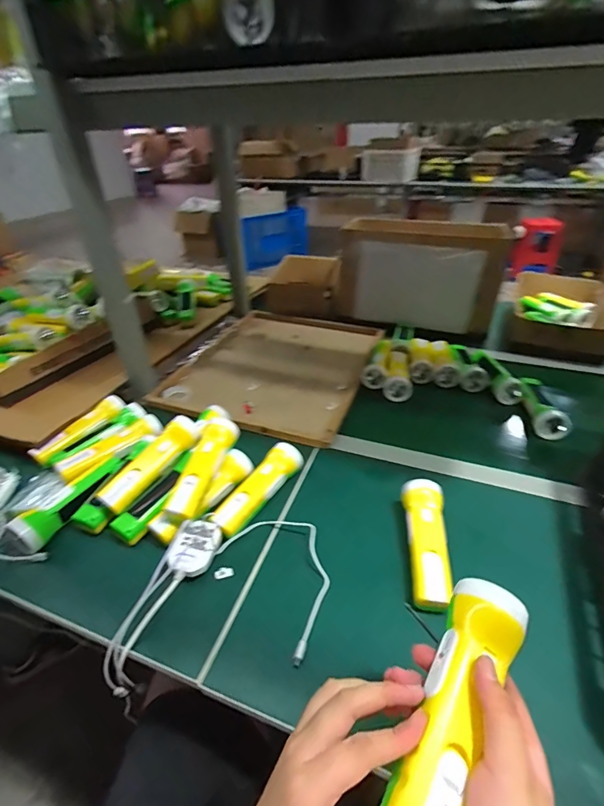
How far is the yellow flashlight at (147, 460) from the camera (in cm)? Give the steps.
Edge pixels: (104, 508), (193, 422)
Actual size ≈ 18.7 cm
Size in the image = sqrt((193 - 104)^2 + (508 - 422)^2) = 124 px
Focal length ≈ 400 px
Distance = focal length * actual size / size in the image = 400 * 18.7 / 124 = 60.3 cm
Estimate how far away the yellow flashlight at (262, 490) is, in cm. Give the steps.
Edge pixels: (296, 448), (220, 528)
Actual size ≈ 16.8 cm
Size in the image = sqrt((296 - 220)^2 + (528 - 448)^2) = 110 px
Distance = focal length * actual size / size in the image = 400 * 16.8 / 110 = 61.1 cm
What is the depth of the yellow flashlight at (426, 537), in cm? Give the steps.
Edge pixels: (421, 478), (435, 613)
Actual size ≈ 17.8 cm
Size in the image = sqrt((435 - 421)^2 + (613 - 478)^2) = 136 px
Distance = focal length * actual size / size in the image = 400 * 17.8 / 136 = 52.4 cm
